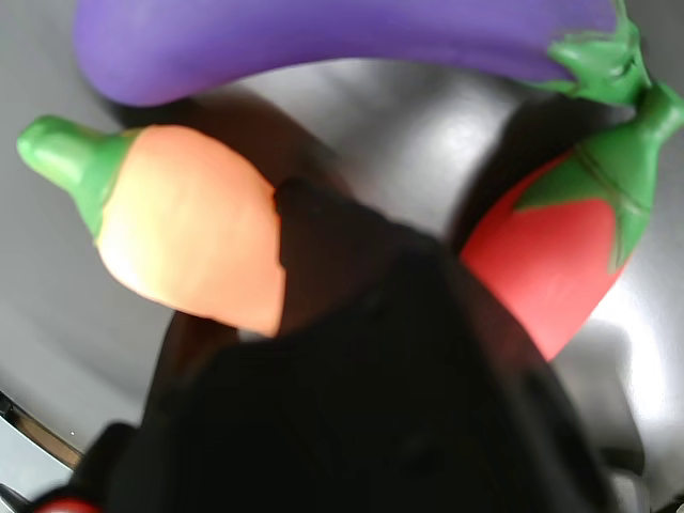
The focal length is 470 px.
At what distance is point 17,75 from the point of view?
4.38 inches

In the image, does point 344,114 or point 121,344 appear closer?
point 344,114

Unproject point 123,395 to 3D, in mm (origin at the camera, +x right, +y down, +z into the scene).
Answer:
(-113, 74, 221)

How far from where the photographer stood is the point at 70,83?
0.373 feet

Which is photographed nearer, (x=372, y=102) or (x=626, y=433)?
(x=372, y=102)

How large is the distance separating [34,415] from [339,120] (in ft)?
1.102

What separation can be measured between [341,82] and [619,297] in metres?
0.114

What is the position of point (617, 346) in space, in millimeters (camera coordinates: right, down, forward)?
(111, 34, 146)

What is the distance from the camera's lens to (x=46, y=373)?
228 millimetres

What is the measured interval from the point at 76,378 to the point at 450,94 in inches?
9.33

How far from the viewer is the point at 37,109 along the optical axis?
12.0 centimetres

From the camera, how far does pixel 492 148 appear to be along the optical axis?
0.110 metres

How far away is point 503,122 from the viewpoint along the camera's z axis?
105mm

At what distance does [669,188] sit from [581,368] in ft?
0.273

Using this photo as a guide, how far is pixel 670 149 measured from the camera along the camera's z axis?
0.096 metres

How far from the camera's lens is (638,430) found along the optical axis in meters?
0.184

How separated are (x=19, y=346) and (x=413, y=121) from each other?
9.76 inches

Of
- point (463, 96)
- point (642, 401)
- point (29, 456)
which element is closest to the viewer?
point (463, 96)

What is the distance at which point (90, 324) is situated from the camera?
0.184 m

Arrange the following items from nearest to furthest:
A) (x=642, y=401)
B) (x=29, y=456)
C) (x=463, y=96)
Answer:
(x=463, y=96)
(x=642, y=401)
(x=29, y=456)

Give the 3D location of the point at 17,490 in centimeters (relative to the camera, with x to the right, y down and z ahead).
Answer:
(-31.2, 23.0, 31.0)
